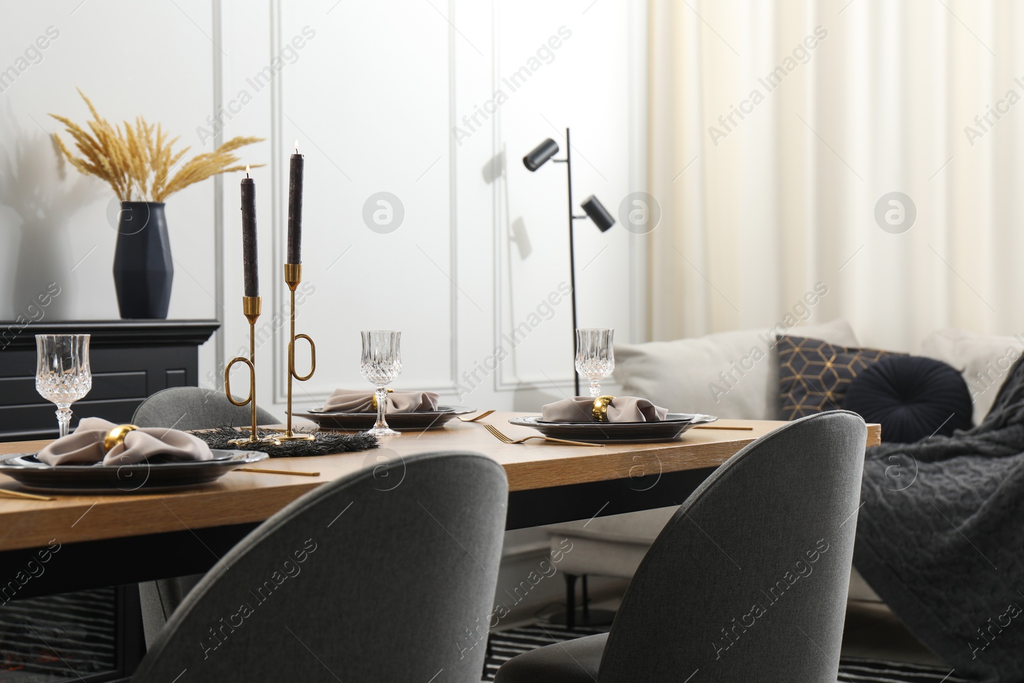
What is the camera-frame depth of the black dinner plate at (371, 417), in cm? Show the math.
Edges: (293, 414), (473, 412)
Real span parallel to the image plane ≈ 29.3 cm
Span in the image = sqrt((473 - 293)^2 + (414 - 412)^2) = 180 px
Focal length ≈ 930 px
Depth = focal length * real span / span in the image = 930 * 29.3 / 180 = 151.4 cm
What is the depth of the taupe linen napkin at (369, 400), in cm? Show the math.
Edges: (327, 400), (437, 403)
Real span parallel to the image plane ≈ 18.5 cm
Span in the image = sqrt((437 - 327)^2 + (403 - 400)^2) = 110 px
Depth = focal length * real span / span in the image = 930 * 18.5 / 110 = 156.4 cm
